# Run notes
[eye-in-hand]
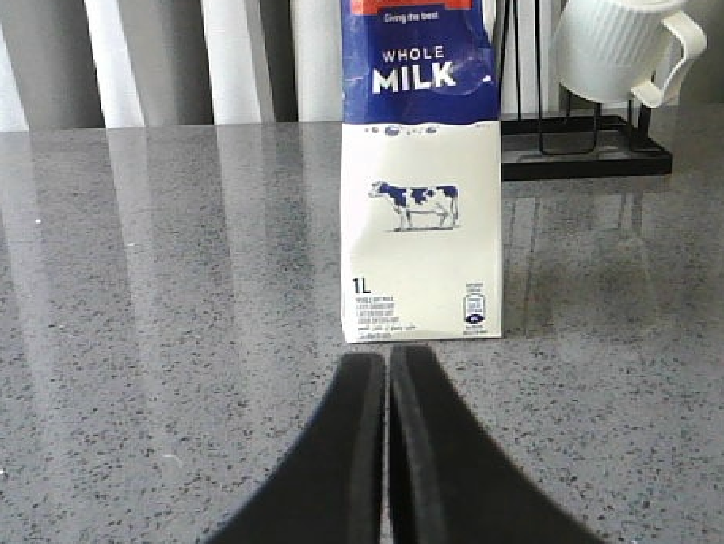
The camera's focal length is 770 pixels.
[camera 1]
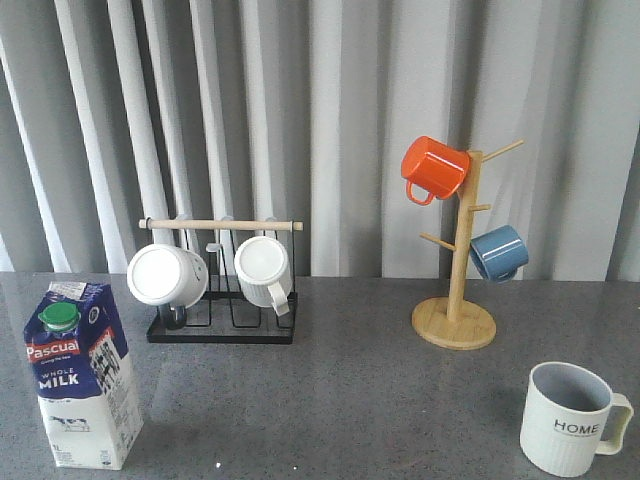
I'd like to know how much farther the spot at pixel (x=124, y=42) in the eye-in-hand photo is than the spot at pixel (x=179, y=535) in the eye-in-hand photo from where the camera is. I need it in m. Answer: Around 0.447 m.
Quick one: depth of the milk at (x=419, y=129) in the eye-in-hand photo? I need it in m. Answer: Around 0.314 m.
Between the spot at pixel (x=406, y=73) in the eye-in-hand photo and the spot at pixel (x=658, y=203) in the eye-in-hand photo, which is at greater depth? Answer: The spot at pixel (x=658, y=203) in the eye-in-hand photo.
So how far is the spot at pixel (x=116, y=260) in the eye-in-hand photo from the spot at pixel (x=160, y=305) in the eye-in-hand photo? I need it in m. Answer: Around 0.071 m.
